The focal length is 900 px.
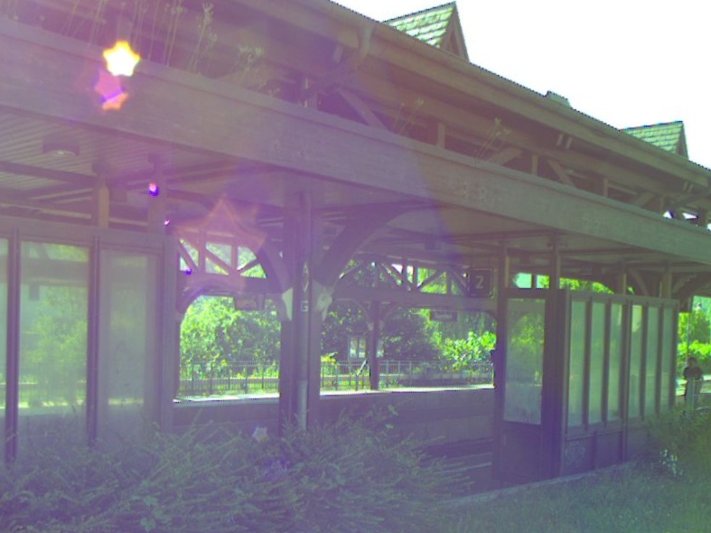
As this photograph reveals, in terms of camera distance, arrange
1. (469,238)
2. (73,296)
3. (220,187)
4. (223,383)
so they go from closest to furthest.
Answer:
(73,296) < (220,187) < (469,238) < (223,383)

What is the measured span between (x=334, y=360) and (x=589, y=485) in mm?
25482

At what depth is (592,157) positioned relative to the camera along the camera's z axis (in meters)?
14.7

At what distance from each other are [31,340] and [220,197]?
341cm

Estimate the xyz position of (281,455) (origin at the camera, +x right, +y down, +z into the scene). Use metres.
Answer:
(-0.47, 1.14, 5.54)

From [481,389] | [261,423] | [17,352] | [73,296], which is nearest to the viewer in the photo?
[17,352]

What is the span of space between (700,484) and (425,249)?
17.2 feet

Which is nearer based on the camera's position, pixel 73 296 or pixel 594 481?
pixel 73 296

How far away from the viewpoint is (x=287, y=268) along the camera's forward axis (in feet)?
30.2

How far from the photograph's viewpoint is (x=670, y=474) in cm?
1071

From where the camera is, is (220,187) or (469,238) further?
(469,238)

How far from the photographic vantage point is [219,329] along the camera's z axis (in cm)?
3773

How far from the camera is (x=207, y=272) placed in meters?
24.8

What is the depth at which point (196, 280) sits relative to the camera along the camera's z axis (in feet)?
80.3

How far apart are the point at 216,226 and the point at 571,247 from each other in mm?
5274

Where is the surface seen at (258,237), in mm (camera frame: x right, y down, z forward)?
(-962, -274, 8858)

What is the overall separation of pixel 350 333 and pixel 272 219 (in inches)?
1205

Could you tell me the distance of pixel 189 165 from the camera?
6.69 m

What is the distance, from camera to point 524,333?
11.3 m

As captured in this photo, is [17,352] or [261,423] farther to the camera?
[261,423]

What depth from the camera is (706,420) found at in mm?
11352

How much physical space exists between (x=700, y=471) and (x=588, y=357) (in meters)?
1.76

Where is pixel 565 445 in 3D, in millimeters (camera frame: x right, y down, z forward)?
(2439, 2054, 10944)
